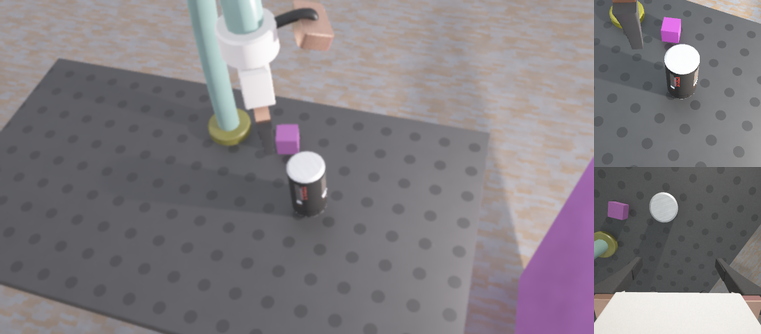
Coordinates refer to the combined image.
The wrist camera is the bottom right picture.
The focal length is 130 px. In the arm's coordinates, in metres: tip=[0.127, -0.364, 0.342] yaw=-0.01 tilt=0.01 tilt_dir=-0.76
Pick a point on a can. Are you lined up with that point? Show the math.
Can: pixel (664, 207)
Spot straight below the gripper: (679, 224)
Gap right in the picture ≈ -0.036 m
Gap up in the picture ≈ 0.058 m
Picture right, in the arm's axes = (cos(yaw), sin(yaw)) = (cos(-0.01), sin(-0.01)) = (1.000, -0.010)
Picture up, in the arm's axes = (-sin(yaw), cos(yaw)) = (0.010, 1.000)
Move = gap right * picture right + gap up * picture up = -0.036 * (1.000, -0.010) + 0.058 * (0.010, 1.000) = (-0.035, 0.058) m
Target = tip + move = (0.127, -0.364) + (-0.035, 0.058) = (0.092, -0.306) m
Length of the move = sqrt((-0.035)^2 + 0.058^2) = 0.068 m
Lined up (within 0.02 m)? 0.068 >= 0.02, so no
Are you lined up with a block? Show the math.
Block: pixel (617, 210)
Spot straight below the gripper: (679, 224)
Gap right in the picture ≈ -0.176 m
Gap up in the picture ≈ 0.041 m
Picture right, in the arm's axes = (cos(yaw), sin(yaw)) = (cos(-0.01), sin(-0.01)) = (1.000, -0.010)
Picture up, in the arm's axes = (-sin(yaw), cos(yaw)) = (0.010, 1.000)
Move = gap right * picture right + gap up * picture up = -0.176 * (1.000, -0.010) + 0.041 * (0.010, 1.000) = (-0.176, 0.043) m
Target = tip + move = (0.127, -0.364) + (-0.176, 0.043) = (-0.049, -0.321) m
Length of the move = sqrt((-0.176)^2 + 0.043^2) = 0.181 m
Lined up (within 0.02 m)? 0.181 >= 0.02, so no
